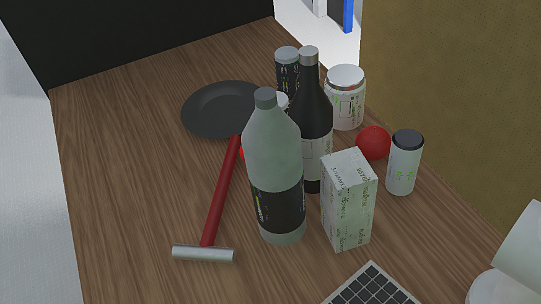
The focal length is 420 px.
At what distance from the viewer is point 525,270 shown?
0.490 m

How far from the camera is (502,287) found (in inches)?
22.50

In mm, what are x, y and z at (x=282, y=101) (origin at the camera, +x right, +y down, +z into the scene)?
(24, -102, 860)

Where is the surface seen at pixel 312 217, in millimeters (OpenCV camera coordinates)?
(79, 123, 791)

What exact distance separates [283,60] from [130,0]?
46.9cm

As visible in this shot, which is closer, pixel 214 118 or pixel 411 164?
pixel 411 164

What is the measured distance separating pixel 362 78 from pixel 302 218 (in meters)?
0.324

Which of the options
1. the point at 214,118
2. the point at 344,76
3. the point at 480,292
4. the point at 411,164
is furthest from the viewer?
the point at 214,118

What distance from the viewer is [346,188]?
0.610 meters

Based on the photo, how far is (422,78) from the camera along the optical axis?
133.5 cm

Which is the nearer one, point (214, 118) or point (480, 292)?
point (480, 292)

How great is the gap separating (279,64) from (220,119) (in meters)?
0.188

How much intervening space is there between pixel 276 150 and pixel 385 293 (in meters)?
0.291

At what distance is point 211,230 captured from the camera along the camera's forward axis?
76.4cm

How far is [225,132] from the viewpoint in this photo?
957 millimetres

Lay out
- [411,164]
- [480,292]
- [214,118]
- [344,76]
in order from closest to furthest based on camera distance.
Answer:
[480,292], [411,164], [344,76], [214,118]

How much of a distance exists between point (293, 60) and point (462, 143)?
0.648 m

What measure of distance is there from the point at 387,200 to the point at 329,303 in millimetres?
241

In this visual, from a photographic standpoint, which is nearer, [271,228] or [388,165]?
[271,228]

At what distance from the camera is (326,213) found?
0.720 meters

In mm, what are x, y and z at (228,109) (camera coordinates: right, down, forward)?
(-101, -104, 1025)

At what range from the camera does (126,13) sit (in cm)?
112.8

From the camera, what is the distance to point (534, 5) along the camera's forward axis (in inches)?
35.57
